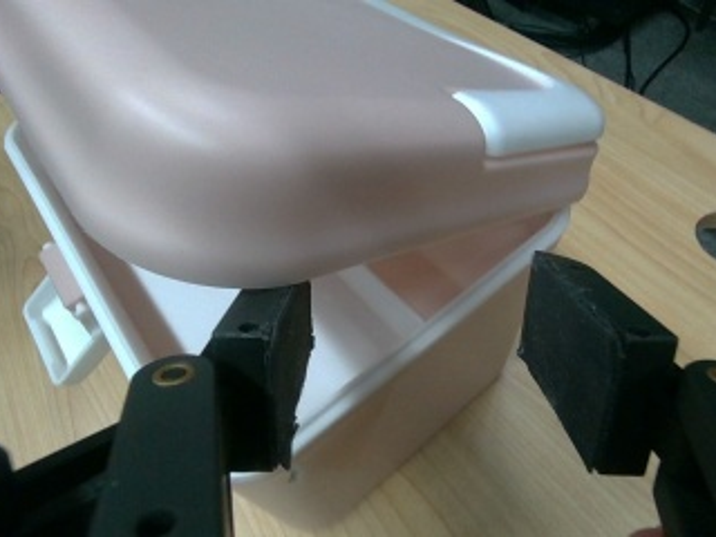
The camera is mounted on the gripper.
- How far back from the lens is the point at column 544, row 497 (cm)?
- The camera is 23.2 cm from the point at column 544, row 497.
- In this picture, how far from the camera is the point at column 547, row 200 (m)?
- The depth is 0.142 m.
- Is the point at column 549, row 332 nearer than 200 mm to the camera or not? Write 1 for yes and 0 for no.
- 1
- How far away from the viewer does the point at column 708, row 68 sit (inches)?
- Around 53.9 in.
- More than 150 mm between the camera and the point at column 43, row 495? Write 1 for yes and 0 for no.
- 0
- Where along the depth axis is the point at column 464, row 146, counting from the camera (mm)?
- Its depth is about 94 mm.
